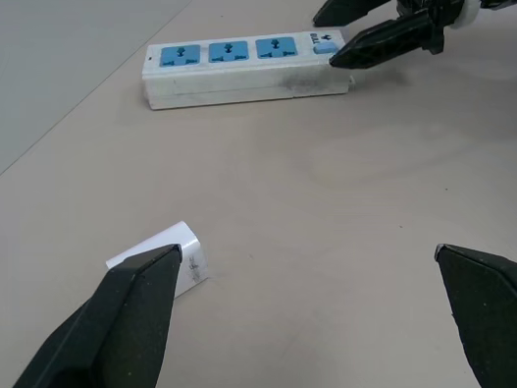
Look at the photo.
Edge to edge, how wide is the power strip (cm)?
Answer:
5.3 cm.
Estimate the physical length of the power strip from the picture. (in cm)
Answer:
14.8 cm.
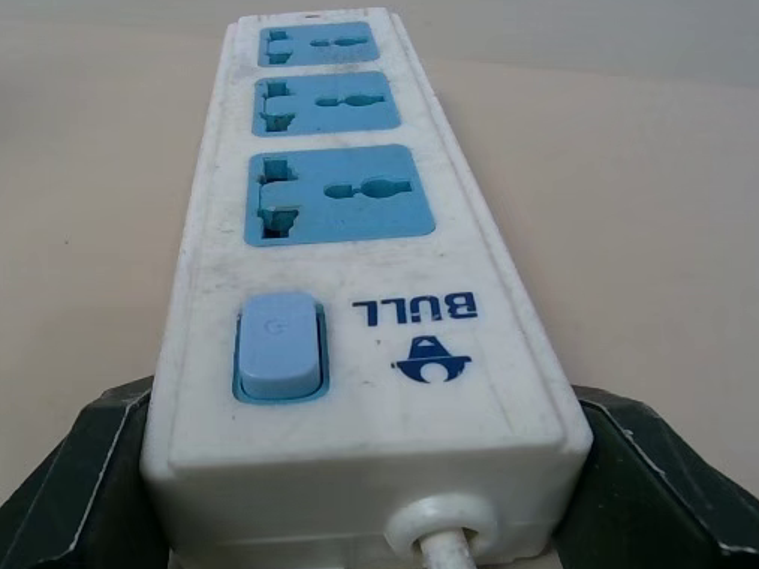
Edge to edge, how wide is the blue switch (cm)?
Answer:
1.1 cm.
